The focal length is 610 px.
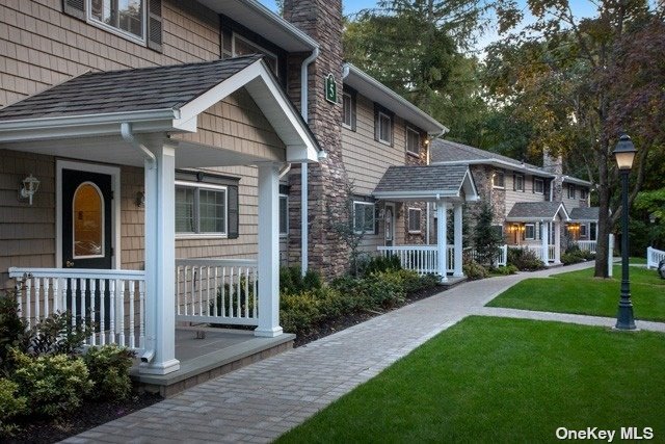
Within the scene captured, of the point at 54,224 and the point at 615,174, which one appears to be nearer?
the point at 54,224

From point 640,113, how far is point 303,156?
35.5 ft

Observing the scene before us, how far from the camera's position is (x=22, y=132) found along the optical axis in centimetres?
646

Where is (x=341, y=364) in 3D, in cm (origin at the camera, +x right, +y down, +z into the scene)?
(11, 184, 789)

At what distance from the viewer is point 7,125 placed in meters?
6.39

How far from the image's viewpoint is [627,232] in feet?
35.4

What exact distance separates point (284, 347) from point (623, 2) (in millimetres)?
15745

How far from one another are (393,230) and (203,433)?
15.4 metres

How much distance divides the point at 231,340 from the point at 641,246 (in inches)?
1570

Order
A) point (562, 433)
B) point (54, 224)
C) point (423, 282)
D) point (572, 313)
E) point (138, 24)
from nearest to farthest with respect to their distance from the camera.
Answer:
point (562, 433), point (54, 224), point (138, 24), point (572, 313), point (423, 282)

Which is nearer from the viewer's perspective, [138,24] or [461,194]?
[138,24]

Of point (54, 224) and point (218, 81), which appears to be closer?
point (218, 81)

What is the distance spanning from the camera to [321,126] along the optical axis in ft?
46.2

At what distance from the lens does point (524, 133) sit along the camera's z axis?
43.5 metres

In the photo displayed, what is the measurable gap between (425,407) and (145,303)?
3082 mm

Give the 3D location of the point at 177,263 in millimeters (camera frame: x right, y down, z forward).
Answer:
(-2407, 644, 9461)

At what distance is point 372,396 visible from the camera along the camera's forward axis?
20.6ft

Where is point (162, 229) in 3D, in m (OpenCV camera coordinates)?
(-1.78, 0.08, 6.41)

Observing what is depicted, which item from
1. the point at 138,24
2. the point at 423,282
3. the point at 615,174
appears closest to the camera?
the point at 138,24

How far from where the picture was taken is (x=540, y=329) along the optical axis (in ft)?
34.4

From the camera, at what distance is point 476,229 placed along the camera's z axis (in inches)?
947

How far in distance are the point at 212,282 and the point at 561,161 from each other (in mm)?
32859

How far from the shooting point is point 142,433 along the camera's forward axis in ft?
17.2
